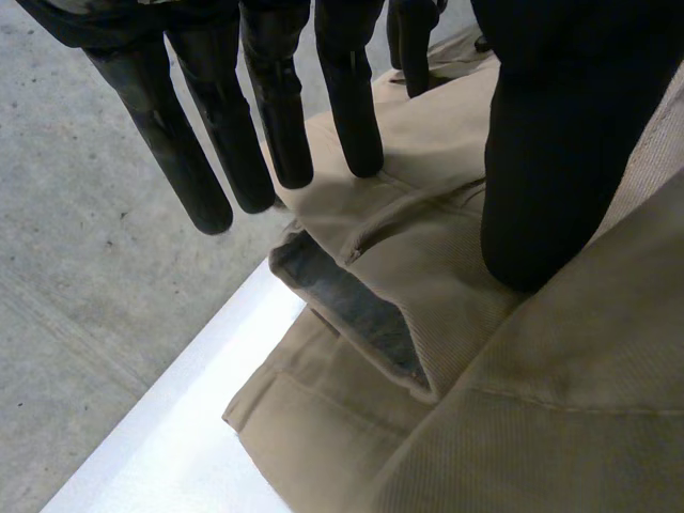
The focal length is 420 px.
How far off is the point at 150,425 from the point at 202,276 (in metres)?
0.21

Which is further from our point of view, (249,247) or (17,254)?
(249,247)

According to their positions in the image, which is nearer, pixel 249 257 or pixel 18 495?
pixel 18 495

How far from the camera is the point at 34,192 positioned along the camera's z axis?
0.47 metres

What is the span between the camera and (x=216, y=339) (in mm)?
460

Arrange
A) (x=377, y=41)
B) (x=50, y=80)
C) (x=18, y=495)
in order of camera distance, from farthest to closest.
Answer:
(x=377, y=41), (x=50, y=80), (x=18, y=495)

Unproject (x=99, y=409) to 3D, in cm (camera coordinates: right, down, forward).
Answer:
(-26.8, 16.6, 45.9)

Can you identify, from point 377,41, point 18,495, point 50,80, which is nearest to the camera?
point 18,495

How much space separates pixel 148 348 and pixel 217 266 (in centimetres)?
13.5

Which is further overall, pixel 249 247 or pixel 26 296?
pixel 249 247

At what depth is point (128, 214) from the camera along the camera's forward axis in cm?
51.7

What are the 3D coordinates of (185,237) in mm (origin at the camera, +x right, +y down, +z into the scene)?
(-208, -29, 552)

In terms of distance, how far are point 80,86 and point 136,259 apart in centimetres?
22.6

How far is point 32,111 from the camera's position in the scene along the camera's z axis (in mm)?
480

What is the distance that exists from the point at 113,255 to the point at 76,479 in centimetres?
23.9

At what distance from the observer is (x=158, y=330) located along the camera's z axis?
510mm

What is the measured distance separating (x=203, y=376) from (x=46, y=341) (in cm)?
19.2

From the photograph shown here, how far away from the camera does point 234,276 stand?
57.9 centimetres

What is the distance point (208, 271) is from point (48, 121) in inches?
10.02

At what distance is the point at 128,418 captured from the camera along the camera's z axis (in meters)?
0.45

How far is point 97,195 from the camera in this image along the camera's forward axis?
501mm

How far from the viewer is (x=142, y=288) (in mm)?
510

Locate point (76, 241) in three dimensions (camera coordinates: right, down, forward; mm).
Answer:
(-307, -22, 479)
